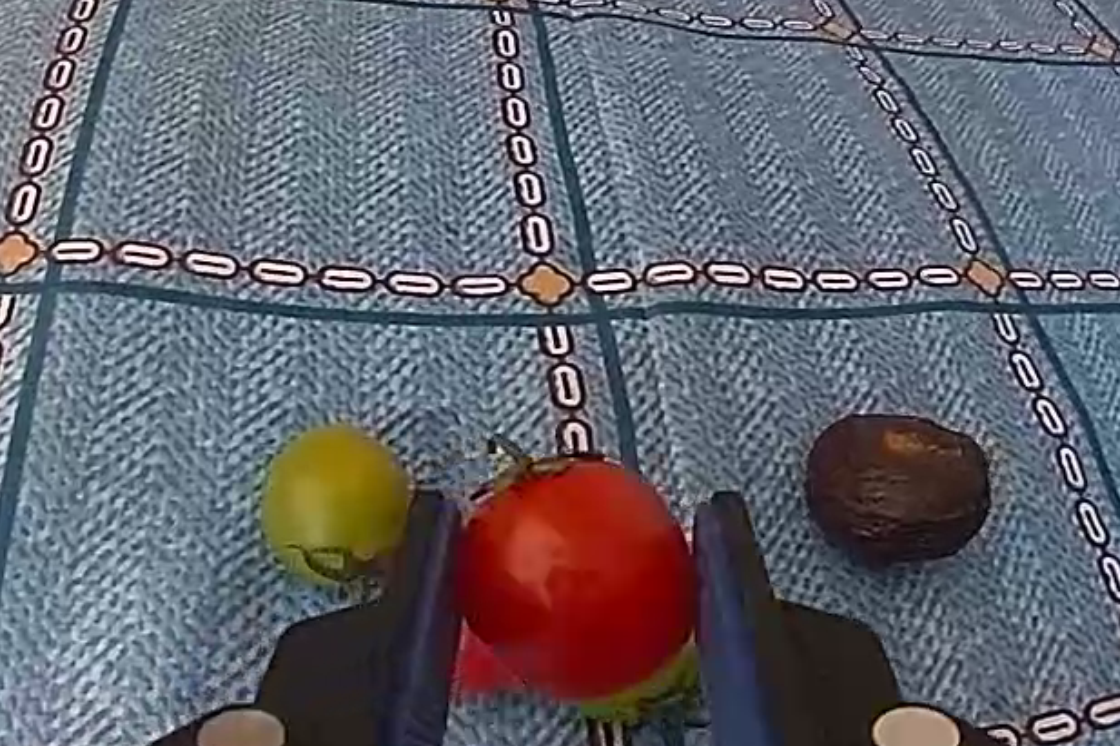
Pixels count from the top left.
Operator: For a time-of-flight sensor at the lens, would the small red tomato at (576, 563) or the dark wrinkled brown fruit at (899, 489) return its echo earlier? Answer the dark wrinkled brown fruit at (899, 489) or the small red tomato at (576, 563).
Robot: the small red tomato
Operator: Is it correct to say that the small red tomato at (576, 563) sits farther from the camera than the dark wrinkled brown fruit at (899, 489)?
Robot: no
Operator: To drag the dark wrinkled brown fruit at (899, 489) away from the centre of the photo, which way should it be pulled, right or left?
Robot: right
Operator: Printed on a clear overhead transparency and flipped over, which side of the yellow-green tomato at (333, 505) would the dark wrinkled brown fruit at (899, 489) show up on, left or right?
Robot: left
Operator: Sweeping your eyes across from the right edge, would the yellow-green tomato at (333, 505) be seen after or before the midpoint?
Robot: after
